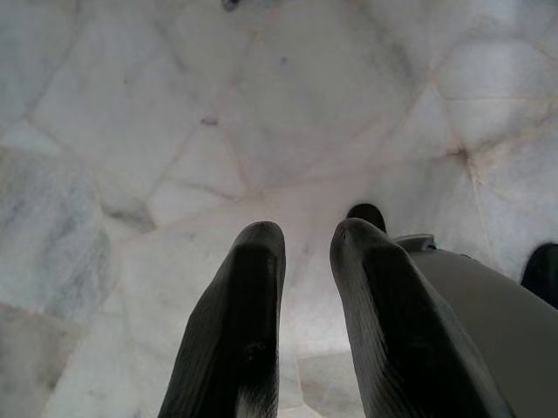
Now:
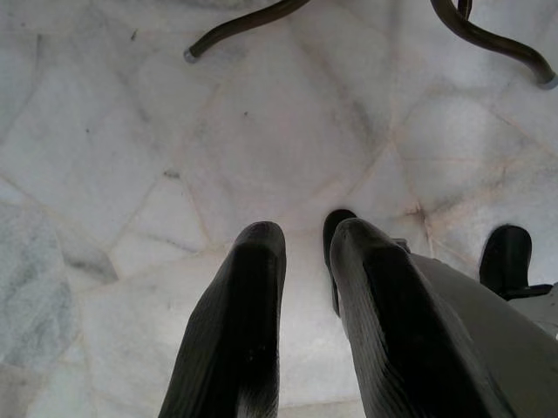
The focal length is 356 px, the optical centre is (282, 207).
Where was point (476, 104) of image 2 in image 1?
[519, 40]
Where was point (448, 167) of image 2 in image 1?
[491, 106]
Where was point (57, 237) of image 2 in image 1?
[95, 188]
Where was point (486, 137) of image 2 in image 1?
[530, 74]
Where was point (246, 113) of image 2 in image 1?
[284, 58]
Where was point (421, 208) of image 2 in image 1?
[464, 148]
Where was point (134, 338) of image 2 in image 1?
[172, 287]
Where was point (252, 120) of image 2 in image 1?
[290, 65]
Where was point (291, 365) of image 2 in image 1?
[332, 311]
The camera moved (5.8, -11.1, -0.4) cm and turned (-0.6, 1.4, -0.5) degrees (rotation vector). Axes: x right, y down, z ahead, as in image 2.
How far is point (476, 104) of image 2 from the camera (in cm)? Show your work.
Same point in image 1: (519, 40)
Lens distortion: small
Without the rotation = (519, 40) rotated by (0.6, -1.4, 0.5) degrees = (509, 40)
Shift in y = 40 - 104 = -64 px
Pixels from centre = 40 - 207 = -167 px
Depth = (focal length * move down - pixels from centre * move ahead) / shift = (356 * (-11.1) - (-167) * (-0.4)) / (-64) = (-3951.6 - 66.8) / (-64) = -4018.4 / (-64) = 62.8 cm
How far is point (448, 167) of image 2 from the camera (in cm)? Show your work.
Same point in image 1: (491, 106)
Lens distortion: small
Without the rotation = (491, 106) rotated by (0.6, -1.4, 0.5) degrees = (481, 105)
Shift in y = 105 - 167 = -62 px
Pixels from centre = 105 - 207 = -102 px
Depth = (focal length * move down - pixels from centre * move ahead) / shift = (356 * (-11.1) - (-102) * (-0.4)) / (-62) = (-3951.6 - 40.8) / (-62) = -3992.4 / (-62) = 64.4 cm
